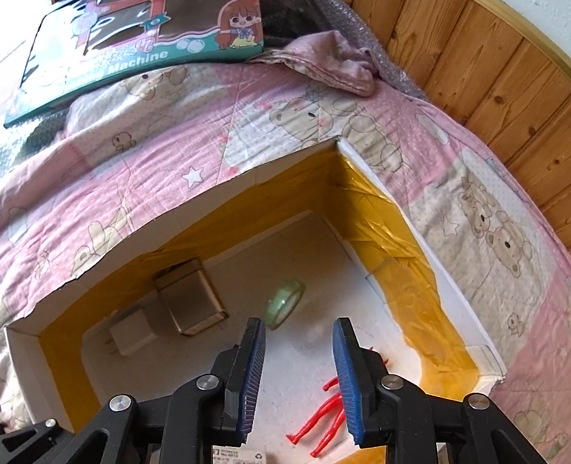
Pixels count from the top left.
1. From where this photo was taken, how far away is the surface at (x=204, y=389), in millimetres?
Roughly 71mm.
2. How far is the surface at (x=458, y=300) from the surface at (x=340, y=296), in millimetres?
Roughly 131mm.
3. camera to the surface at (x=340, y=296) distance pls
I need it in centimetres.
Roughly 28.3cm.
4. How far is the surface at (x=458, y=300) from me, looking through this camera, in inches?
Roughly 6.7in.
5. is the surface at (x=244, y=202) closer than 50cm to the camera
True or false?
True.
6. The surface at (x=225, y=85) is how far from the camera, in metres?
Roughly 0.373m.
